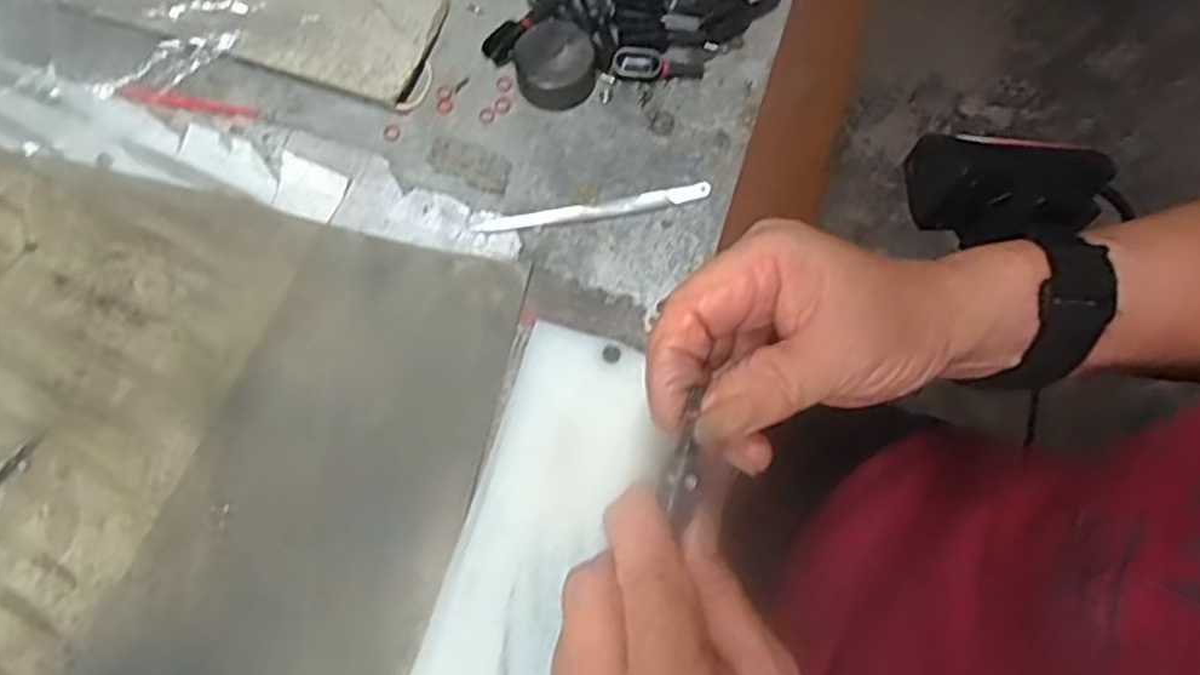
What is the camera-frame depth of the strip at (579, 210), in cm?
35.5
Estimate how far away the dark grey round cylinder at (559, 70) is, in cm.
37.5
